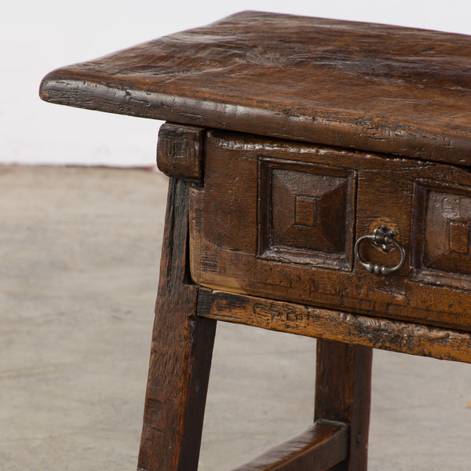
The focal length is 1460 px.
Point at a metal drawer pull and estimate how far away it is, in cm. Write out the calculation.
Location: (386, 246)
Opposite edges: (380, 274), (382, 225)
Apparent span = √((382 − 380)² + (274 − 225)²) = 49 px
Actual span ≈ 5.7 cm
Depth = focal length × actual span / apparent span = 1460 × 5.7 / 49 = 169.8 cm
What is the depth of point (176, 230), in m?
1.841
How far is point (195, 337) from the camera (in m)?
1.865
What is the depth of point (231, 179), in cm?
177.1
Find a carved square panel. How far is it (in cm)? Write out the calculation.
Location: (305, 213)
Opposite edges: (275, 159), (337, 268)
Apparent span = √((337 − 275)² + (268 − 159)²) = 125 px
Actual span ≈ 15.0 cm
Depth = focal length × actual span / apparent span = 1460 × 15.0 / 125 = 175.2 cm
